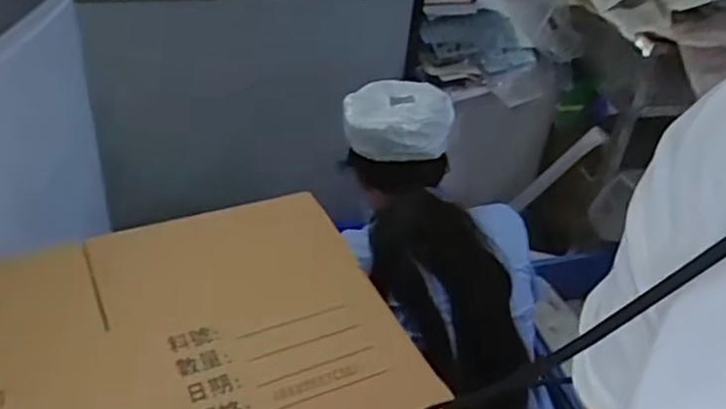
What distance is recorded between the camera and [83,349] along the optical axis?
60.1 centimetres

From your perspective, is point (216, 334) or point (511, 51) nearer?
point (216, 334)

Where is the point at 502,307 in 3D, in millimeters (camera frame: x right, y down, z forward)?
(216, 160, 1011)

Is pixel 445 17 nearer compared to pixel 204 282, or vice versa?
pixel 204 282

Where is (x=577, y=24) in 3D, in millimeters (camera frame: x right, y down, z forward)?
(455, -383, 1388)

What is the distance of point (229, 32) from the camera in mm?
1203

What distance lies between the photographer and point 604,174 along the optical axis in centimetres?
146.9

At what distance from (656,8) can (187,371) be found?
3.686 ft

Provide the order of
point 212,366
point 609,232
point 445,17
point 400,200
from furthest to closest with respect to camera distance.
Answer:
point 609,232 → point 445,17 → point 400,200 → point 212,366

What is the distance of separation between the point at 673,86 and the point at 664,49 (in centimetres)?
8.1

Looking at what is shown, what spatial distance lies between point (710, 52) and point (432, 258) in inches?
28.83

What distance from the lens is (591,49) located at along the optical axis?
1.419 meters

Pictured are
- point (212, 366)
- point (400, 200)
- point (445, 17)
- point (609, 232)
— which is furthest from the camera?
point (609, 232)

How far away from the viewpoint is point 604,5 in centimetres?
129.2

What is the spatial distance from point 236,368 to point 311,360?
7.0 centimetres

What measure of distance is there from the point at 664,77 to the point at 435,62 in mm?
458

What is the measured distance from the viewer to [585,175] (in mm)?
1494

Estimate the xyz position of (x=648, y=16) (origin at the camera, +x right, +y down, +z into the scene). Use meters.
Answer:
(0.554, -0.365, 1.266)

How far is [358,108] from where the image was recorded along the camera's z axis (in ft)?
3.359

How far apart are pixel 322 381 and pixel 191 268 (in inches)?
7.16

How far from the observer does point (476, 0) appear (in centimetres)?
131.4

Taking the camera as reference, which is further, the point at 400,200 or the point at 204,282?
the point at 400,200

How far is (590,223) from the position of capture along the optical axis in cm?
150.4
